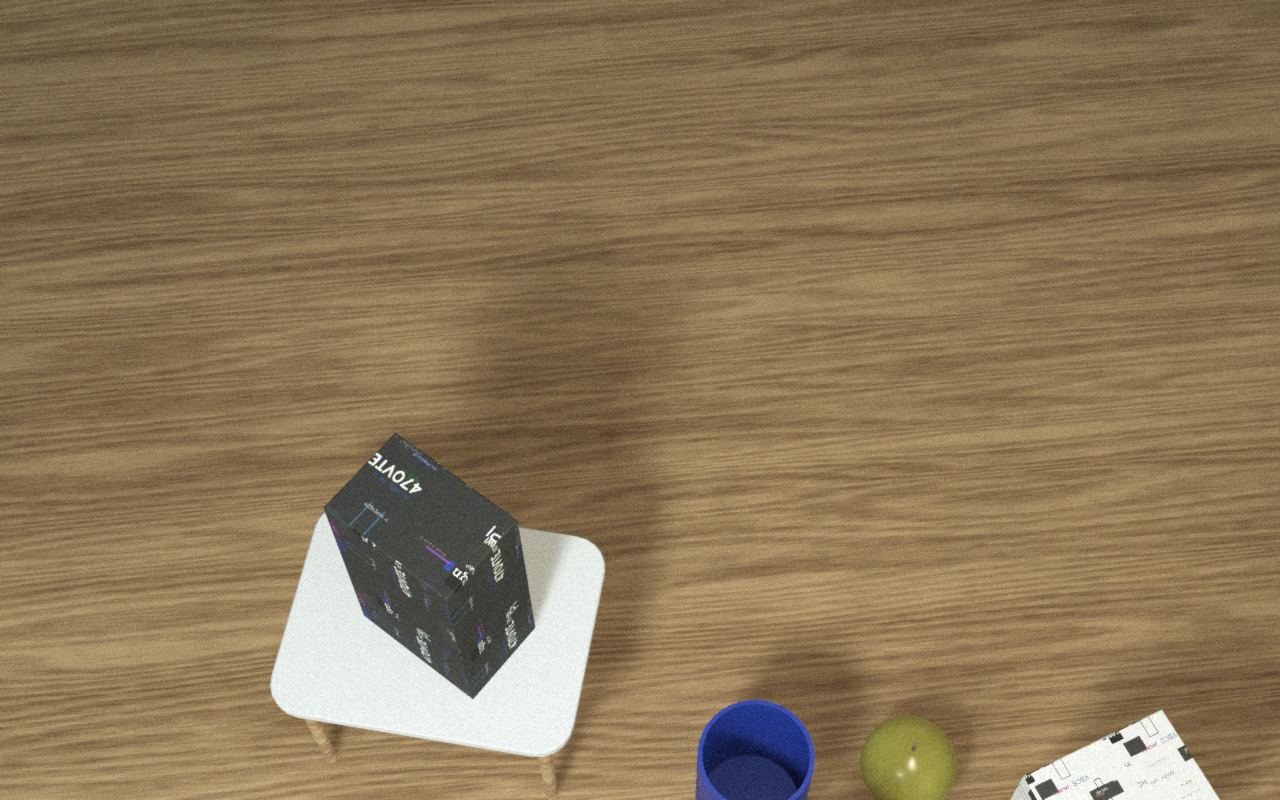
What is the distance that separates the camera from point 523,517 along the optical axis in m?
1.347

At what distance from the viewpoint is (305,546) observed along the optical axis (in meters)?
1.337

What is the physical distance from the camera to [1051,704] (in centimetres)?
126.9

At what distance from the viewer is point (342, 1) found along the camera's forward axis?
1.602 meters

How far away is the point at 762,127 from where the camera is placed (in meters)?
1.526

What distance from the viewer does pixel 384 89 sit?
5.091 ft

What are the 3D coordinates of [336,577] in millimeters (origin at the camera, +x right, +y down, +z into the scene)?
(-200, 117, 1180)

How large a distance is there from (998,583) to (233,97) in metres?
0.768

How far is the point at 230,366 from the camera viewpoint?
1415mm

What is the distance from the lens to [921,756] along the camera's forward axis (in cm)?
119.0

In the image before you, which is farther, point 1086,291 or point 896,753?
point 1086,291

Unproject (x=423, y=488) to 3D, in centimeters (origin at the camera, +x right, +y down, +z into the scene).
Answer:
(-12.5, 5.1, 103.2)

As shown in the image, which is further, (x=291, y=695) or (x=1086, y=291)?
(x=1086, y=291)

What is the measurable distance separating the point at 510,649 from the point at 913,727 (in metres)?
0.280

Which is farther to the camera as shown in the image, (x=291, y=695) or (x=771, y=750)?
(x=771, y=750)

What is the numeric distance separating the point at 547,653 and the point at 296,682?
0.161 meters

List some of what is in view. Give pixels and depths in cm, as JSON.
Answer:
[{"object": "box", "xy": [434, 564], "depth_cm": 100.8}]

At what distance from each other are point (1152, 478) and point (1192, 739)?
0.673ft
